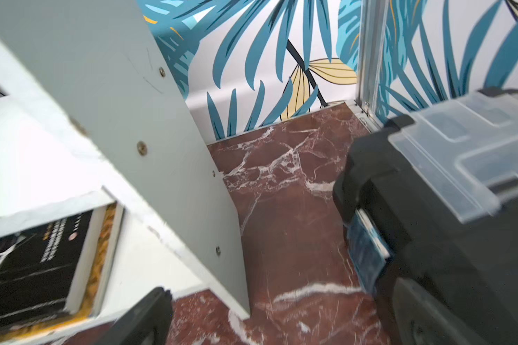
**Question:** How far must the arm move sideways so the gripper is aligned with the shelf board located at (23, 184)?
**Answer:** left by 13.7 cm

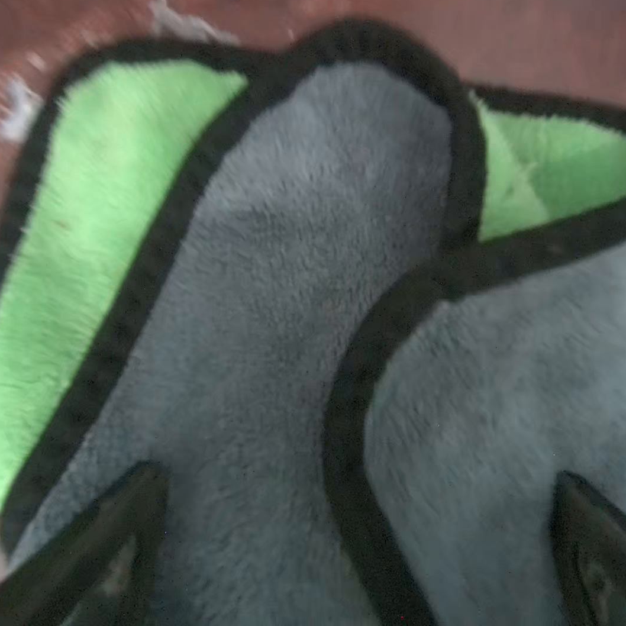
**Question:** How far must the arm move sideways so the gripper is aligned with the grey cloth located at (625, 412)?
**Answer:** right by 6.1 cm

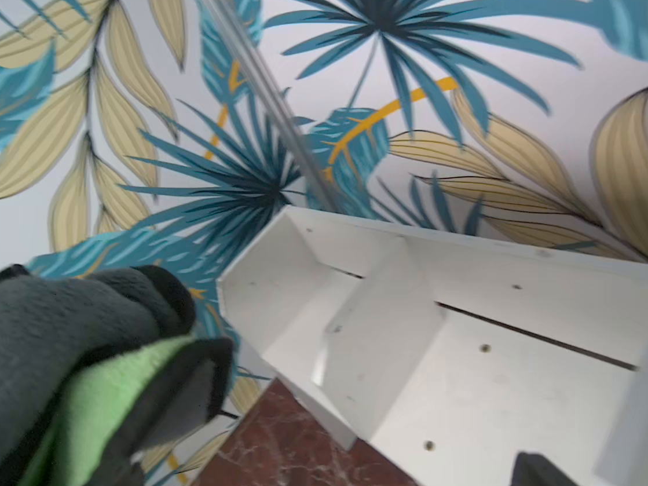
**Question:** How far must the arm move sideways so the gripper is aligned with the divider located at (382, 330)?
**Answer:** right by 4.8 cm

